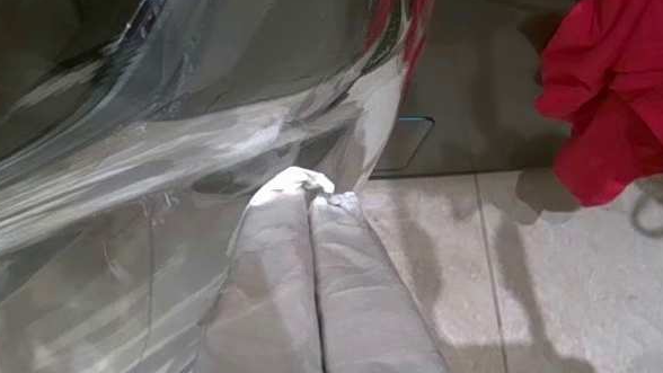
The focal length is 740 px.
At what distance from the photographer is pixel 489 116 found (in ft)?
2.243

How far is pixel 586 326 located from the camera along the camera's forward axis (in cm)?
77.5

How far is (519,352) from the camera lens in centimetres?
75.3

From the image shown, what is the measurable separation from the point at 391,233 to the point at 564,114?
24.2 cm

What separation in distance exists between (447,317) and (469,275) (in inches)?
2.03

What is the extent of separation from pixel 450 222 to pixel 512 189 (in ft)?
0.264

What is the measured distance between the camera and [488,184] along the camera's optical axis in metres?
0.817

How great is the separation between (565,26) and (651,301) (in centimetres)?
37.3

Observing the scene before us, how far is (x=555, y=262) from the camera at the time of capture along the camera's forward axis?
79.7 centimetres

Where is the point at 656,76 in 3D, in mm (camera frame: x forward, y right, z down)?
(541, 220, -74)

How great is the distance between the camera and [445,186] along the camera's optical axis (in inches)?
31.84

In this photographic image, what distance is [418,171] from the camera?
0.787m

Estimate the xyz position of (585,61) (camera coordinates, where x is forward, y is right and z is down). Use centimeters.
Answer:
(55.4, 17.7, -8.7)

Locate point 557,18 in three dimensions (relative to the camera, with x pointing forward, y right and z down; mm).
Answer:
(556, 157, -118)

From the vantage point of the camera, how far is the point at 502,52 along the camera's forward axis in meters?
0.581

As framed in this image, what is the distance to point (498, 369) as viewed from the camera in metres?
0.744
